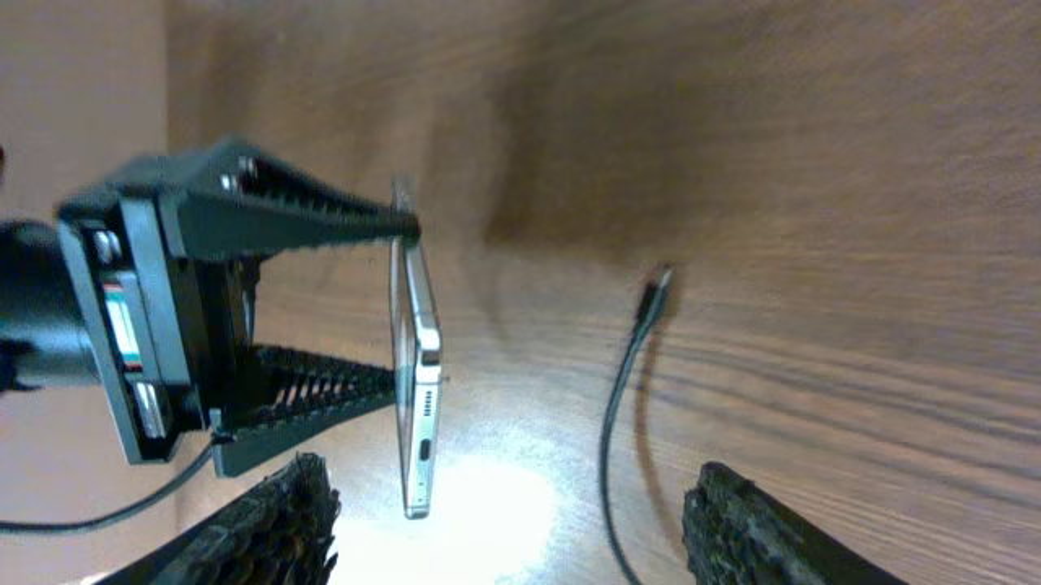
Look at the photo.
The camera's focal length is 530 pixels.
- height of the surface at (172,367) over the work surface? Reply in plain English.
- Its height is 16.5 cm.
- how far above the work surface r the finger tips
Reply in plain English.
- The tips are 14.5 cm up.
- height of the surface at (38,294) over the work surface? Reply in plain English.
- Its height is 19.6 cm.
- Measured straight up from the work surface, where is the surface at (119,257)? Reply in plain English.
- It's 18.0 cm up.
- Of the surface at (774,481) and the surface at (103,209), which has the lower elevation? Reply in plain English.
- It's the surface at (774,481).
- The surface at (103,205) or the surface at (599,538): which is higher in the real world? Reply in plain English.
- It's the surface at (103,205).
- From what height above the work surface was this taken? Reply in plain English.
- It's 21.3 cm up.
